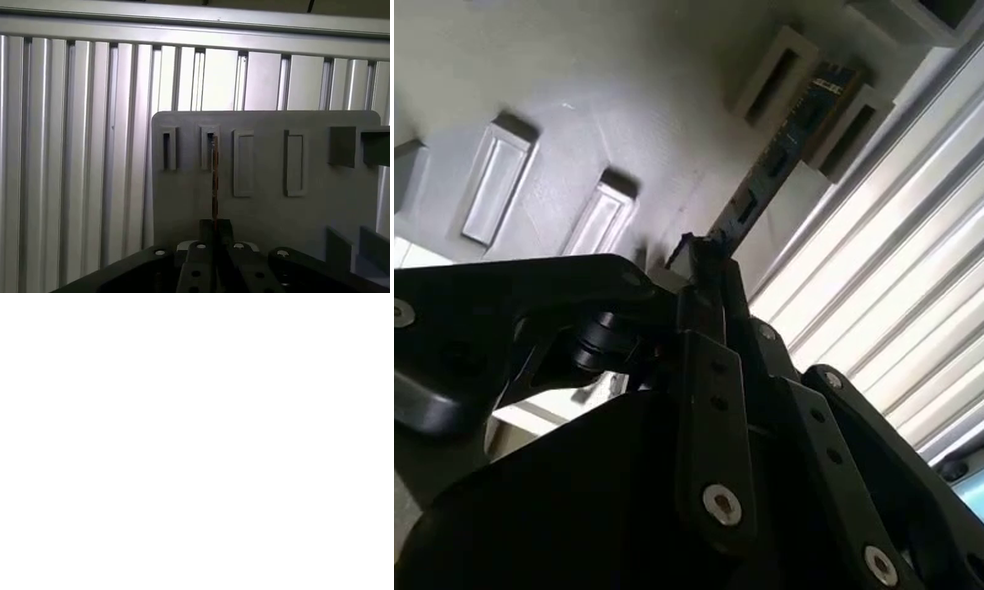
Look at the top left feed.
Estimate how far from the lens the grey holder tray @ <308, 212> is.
~0.231 m
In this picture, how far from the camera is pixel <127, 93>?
~0.232 m
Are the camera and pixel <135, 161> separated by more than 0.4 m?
No
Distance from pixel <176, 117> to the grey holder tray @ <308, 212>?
~0.148 m
